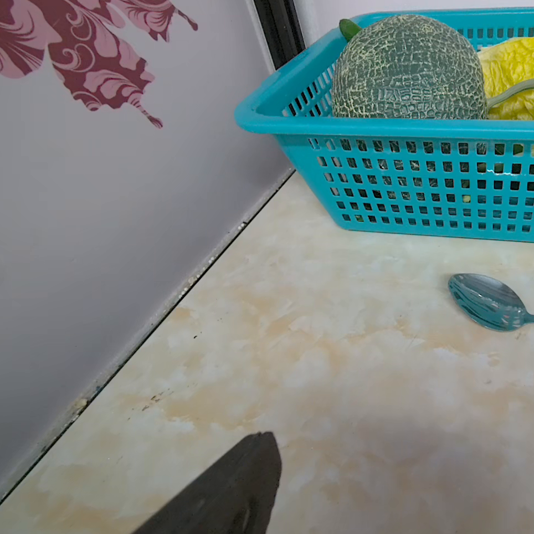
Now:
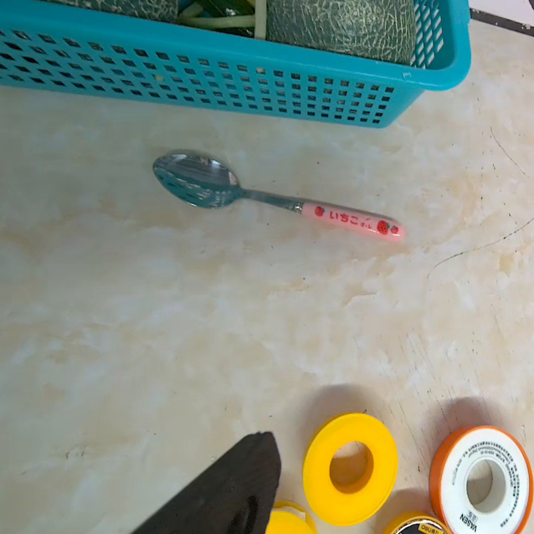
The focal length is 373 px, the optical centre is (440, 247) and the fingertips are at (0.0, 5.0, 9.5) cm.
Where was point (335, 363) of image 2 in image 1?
out of view
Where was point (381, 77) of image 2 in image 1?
out of view
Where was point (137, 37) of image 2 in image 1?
[464, 131]
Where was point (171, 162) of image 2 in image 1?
[464, 277]
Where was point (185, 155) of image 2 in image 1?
[474, 275]
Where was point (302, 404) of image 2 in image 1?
out of view
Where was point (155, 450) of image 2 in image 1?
out of view
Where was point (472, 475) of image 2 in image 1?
out of view
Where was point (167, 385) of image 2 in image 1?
out of view
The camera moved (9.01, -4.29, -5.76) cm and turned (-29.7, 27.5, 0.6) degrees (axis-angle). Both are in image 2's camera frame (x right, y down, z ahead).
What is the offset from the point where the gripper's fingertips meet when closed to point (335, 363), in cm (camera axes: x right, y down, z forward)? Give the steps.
Match in image 1: out of view, so can't triangulate
Depth by eye: about 26.5 cm
Right of the camera: about -7.5 cm
Down from the camera: about 7.8 cm
Offset = (right, down, depth) - fingertips = (-7.5, 7.8, 26.5) - (0.0, 5.0, 9.5) = (-7.5, 2.8, 17.0) cm
Is that point where the fingertips would close? no
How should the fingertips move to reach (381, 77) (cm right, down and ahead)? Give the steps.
Match in image 1: out of view, so can't triangulate
Depth by eye: about 22.6 cm
Right of the camera: about -3.6 cm
Down from the camera: about -9.7 cm
Offset = (right, down, depth) - fingertips = (-3.6, -9.7, 22.6) - (0.0, 5.0, 9.5) = (-3.6, -14.7, 13.1) cm
Is that point where the fingertips would close? no
